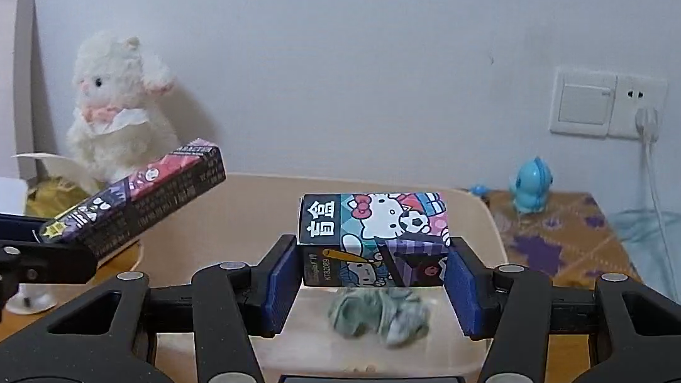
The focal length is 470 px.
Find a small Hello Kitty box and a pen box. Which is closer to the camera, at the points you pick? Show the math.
Small Hello Kitty box: pixel (374, 238), depth ≈ 13.6 cm
Pen box: pixel (151, 194), depth ≈ 21.6 cm
Depths: 13.6 < 21.6
Closer: small Hello Kitty box
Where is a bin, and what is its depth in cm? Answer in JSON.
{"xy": [488, 219], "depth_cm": 34.3}
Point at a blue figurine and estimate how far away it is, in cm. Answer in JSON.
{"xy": [532, 185], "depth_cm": 56.6}
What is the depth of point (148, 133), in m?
0.54
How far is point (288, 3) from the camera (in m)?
0.57
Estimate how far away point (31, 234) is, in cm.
17.9
